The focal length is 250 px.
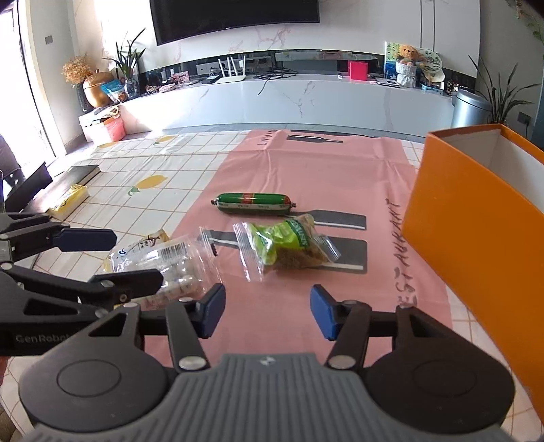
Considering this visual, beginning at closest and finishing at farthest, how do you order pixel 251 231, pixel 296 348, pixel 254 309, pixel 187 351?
pixel 187 351 → pixel 296 348 → pixel 254 309 → pixel 251 231

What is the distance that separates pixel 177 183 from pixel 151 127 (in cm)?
179.7

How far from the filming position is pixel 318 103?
1.419 m

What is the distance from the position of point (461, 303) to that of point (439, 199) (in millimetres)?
97

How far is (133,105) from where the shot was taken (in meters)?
1.657

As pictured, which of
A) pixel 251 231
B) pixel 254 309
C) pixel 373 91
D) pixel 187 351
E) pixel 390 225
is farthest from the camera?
pixel 373 91

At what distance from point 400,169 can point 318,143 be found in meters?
0.144

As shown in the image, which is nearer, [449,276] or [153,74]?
[449,276]

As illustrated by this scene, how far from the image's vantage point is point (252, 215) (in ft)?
0.933

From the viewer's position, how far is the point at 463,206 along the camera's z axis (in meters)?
0.155

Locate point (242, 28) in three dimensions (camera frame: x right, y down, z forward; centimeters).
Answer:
(-17.6, -138.2, 134.7)

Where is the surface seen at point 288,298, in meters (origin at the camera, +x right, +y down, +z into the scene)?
(0.017, 0.057, 0.204)

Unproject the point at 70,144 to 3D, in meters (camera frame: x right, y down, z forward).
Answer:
(-2.025, -0.868, 1.922)

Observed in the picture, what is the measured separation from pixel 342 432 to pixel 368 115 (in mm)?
1657

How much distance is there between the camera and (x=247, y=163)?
1.222 ft

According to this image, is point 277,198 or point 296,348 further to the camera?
point 277,198

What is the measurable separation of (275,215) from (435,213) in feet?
0.545

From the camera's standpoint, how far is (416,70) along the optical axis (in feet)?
3.970

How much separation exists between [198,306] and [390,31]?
1.863 metres

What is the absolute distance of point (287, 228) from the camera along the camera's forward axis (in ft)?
0.703

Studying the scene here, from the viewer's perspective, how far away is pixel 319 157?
36.6 cm

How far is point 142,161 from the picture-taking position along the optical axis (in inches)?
16.90

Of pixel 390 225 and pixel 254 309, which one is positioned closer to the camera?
pixel 254 309
